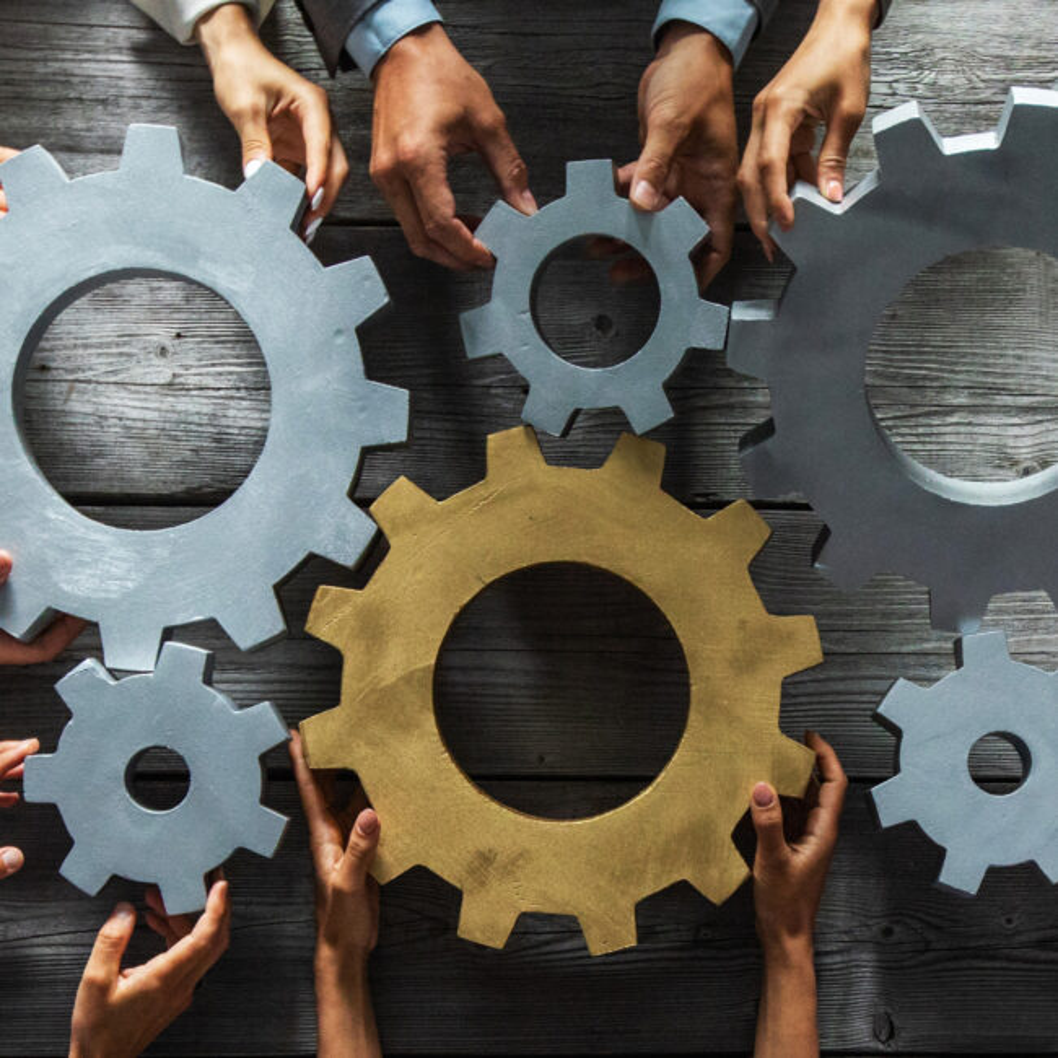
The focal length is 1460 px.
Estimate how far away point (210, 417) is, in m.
1.33
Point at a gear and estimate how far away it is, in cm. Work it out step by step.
Position in the image: (497, 550)
Endpoints: (507, 433), (619, 946)
Apparent span = √((619 - 507)² + (946 - 433)²) = 525 px
Physical span ≈ 43.0 cm
Distance = focal length × physical span / apparent span = 1460 × 43.0 / 525 = 119.6 cm
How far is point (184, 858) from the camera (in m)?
1.18
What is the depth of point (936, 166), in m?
1.12
